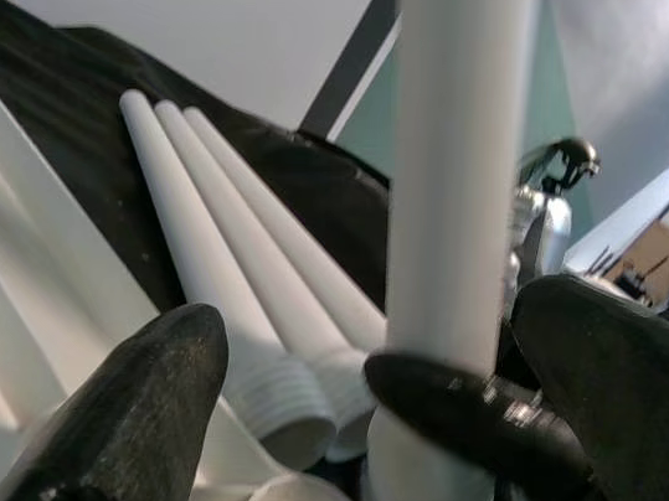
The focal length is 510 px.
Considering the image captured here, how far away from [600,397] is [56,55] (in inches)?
20.22

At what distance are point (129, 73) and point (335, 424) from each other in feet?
1.385

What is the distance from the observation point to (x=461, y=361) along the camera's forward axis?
0.126m

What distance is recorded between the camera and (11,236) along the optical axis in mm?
215

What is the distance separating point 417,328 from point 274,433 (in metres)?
0.091

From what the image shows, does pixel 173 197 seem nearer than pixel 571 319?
No

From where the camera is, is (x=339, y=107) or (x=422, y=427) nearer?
(x=422, y=427)

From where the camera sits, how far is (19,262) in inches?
8.09

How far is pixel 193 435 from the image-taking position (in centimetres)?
8.0

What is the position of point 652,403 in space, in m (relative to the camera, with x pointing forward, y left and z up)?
(0.068, -0.044, -0.021)

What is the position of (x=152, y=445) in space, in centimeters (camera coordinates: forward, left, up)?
(6.7, 2.4, -2.6)

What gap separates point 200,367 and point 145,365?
0.049 ft

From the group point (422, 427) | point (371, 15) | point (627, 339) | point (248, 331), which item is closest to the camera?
point (627, 339)

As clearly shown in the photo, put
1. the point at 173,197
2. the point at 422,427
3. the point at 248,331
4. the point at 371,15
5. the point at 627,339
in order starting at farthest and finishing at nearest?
the point at 371,15 > the point at 173,197 > the point at 248,331 > the point at 422,427 > the point at 627,339

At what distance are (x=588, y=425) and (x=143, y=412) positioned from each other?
6.9 cm

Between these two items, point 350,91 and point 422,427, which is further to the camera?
point 350,91

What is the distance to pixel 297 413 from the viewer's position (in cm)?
19.4

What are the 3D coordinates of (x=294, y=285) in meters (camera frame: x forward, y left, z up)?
(0.277, 0.022, -0.020)

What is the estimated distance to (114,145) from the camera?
0.369m

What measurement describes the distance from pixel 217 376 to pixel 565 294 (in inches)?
2.57

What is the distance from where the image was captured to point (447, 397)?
0.412 feet

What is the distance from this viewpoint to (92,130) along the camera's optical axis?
0.369m

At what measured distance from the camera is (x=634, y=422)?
2.80 inches
